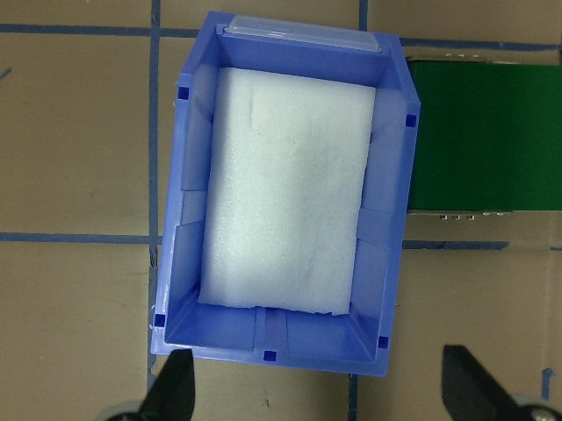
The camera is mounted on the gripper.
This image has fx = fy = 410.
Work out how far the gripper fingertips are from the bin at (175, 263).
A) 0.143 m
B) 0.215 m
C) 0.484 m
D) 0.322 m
B) 0.215 m
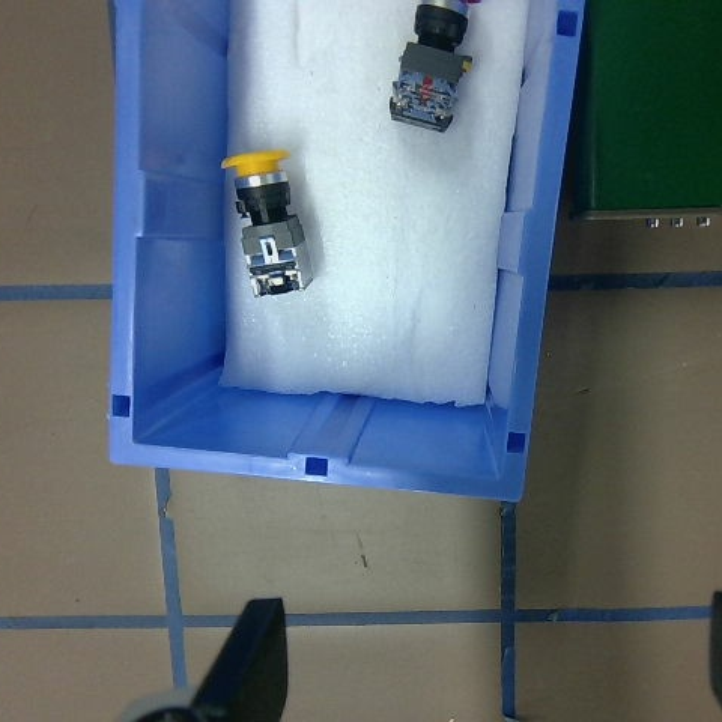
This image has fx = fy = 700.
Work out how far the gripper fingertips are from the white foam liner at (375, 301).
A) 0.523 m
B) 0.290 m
B) 0.290 m
